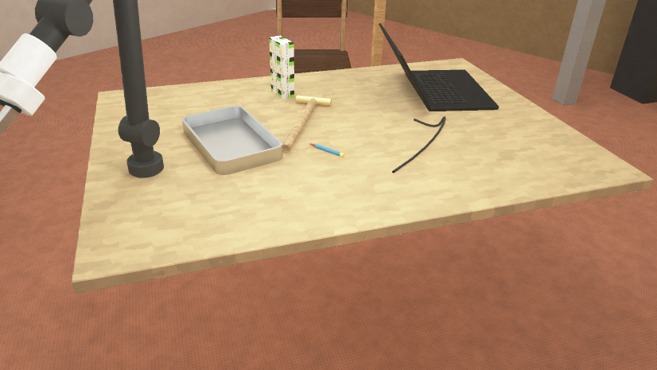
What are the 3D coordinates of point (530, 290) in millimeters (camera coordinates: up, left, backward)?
(-426, -817, -2153)

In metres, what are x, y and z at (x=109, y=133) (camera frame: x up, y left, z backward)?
(0.145, 0.616, -1.471)

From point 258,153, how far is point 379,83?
684 mm

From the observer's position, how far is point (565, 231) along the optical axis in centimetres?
248.8

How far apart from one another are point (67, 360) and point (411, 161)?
136.6 cm

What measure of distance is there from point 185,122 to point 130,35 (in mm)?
357

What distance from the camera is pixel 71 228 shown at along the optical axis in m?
2.421

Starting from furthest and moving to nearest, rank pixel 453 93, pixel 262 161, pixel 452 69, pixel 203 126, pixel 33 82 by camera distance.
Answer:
pixel 452 69 → pixel 453 93 → pixel 203 126 → pixel 262 161 → pixel 33 82

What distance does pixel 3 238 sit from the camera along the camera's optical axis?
2351 millimetres

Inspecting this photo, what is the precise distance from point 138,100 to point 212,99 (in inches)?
19.80

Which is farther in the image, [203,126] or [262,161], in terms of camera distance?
[203,126]

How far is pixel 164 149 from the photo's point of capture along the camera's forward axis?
1.397 m

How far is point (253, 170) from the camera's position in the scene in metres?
1.317

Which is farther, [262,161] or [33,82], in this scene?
[262,161]

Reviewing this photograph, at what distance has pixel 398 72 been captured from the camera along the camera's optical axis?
6.308 ft

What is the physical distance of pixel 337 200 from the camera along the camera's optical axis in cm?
121.2

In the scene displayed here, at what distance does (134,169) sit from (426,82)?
1024mm

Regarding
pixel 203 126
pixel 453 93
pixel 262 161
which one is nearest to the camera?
pixel 262 161

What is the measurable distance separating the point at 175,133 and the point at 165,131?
33 millimetres

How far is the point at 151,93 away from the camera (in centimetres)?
171.5

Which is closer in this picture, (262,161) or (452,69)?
(262,161)

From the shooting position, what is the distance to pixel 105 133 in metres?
1.471

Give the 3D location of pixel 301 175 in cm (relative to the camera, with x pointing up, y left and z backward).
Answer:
(2.4, 6.8, -130.3)
